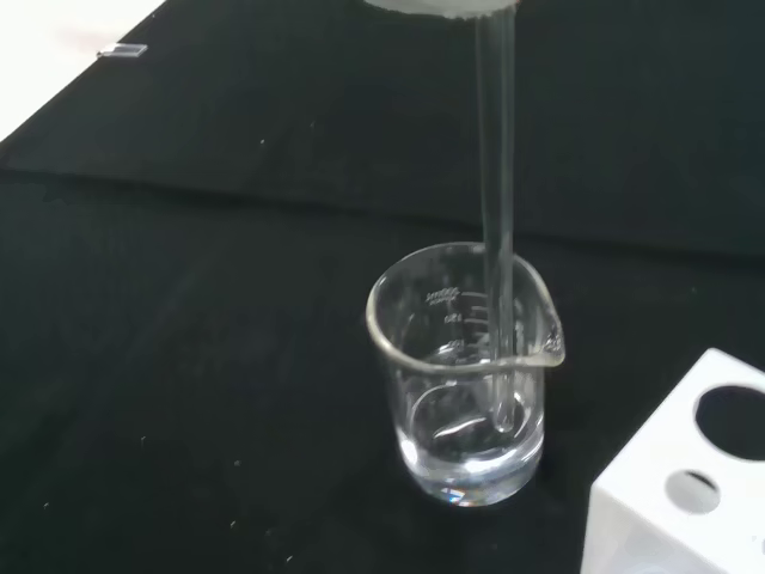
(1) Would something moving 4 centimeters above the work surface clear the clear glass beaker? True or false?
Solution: false
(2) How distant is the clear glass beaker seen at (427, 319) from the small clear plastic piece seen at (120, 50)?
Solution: 52.1 centimeters
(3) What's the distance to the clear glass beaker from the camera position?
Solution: 30.9 centimeters
